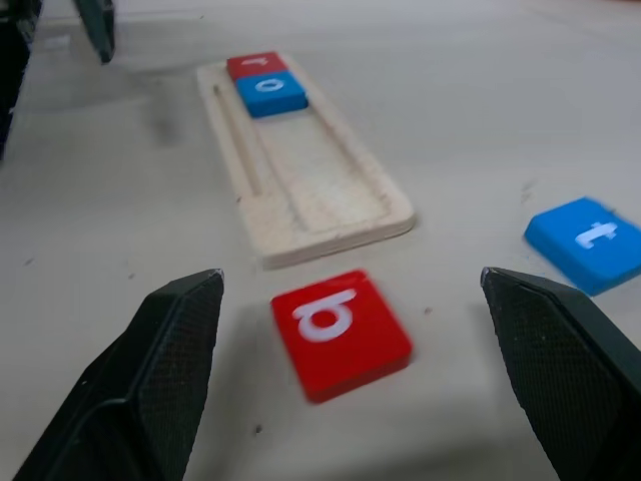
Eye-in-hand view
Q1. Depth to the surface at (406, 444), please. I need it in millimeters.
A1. 90 mm

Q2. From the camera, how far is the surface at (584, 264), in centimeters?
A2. 12.0 cm

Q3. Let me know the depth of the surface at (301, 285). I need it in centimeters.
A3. 12.5 cm

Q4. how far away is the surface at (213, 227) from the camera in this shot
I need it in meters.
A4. 0.145 m

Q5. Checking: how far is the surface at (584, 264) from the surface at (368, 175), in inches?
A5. 3.1 in

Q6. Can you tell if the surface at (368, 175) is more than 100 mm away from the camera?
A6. Yes

